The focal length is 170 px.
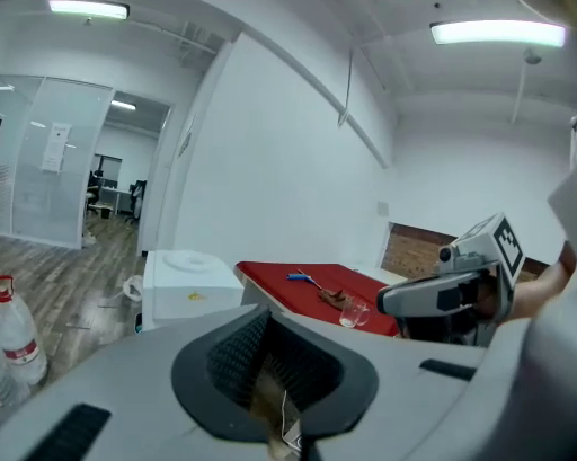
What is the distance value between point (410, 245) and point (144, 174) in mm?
6116

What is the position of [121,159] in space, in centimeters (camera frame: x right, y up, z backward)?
(-452.2, 201.9, -320.4)

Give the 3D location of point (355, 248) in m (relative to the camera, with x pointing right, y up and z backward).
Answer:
(0.783, -0.207, -1.944)

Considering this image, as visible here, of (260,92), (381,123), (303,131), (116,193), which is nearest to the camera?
(260,92)

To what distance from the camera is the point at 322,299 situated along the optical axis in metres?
0.772

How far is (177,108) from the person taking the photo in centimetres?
189.3

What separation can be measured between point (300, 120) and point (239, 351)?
129.6 centimetres

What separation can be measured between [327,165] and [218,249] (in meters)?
1.050

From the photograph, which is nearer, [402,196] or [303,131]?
[303,131]

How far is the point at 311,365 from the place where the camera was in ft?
0.213

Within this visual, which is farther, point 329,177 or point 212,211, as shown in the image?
point 329,177

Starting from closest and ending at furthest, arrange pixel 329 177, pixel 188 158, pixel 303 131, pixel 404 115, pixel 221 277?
pixel 221 277, pixel 188 158, pixel 303 131, pixel 329 177, pixel 404 115

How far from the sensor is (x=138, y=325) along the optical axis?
2.472 ft

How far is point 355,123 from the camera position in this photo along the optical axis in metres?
1.449

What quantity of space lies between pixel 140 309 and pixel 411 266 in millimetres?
3118

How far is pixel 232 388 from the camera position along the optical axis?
0.062 meters

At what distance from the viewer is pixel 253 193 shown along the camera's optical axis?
0.951 m

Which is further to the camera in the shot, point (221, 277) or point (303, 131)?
point (303, 131)

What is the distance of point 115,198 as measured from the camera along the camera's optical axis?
131.79 inches

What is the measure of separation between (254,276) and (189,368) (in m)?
0.859

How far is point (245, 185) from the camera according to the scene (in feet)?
2.985

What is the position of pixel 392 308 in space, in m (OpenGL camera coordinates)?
(0.094, -0.068, -0.135)

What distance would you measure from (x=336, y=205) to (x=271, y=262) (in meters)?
0.795
